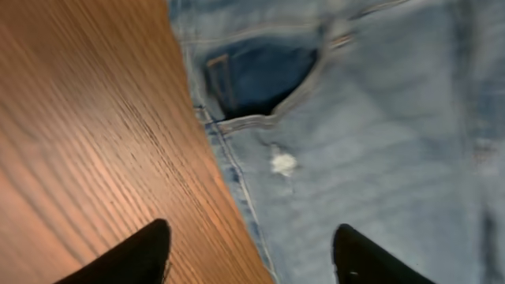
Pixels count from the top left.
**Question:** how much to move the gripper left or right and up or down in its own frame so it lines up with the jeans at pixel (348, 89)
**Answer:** right: 74mm / up: 22mm

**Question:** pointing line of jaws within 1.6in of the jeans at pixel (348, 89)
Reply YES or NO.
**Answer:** NO

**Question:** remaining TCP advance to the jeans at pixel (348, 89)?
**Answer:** 126mm

